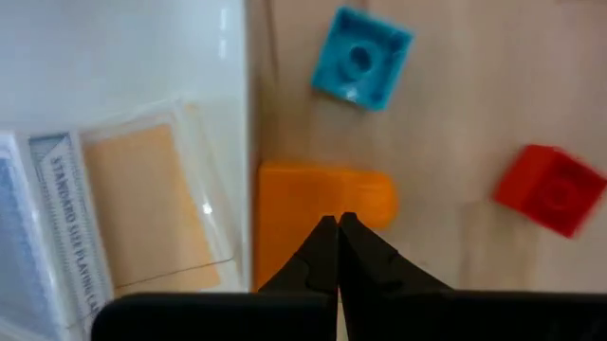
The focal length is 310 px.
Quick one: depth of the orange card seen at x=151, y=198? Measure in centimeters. It's about 15.2 cm away.
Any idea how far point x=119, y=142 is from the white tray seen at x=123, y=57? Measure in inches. About 1.6 in, straight-line.
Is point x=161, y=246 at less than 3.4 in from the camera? nope
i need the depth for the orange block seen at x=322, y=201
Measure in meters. 0.123 m, roughly.
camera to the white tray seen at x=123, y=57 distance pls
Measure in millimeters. The depth is 139 mm.
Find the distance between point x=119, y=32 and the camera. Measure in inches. Maybe 5.4 in.
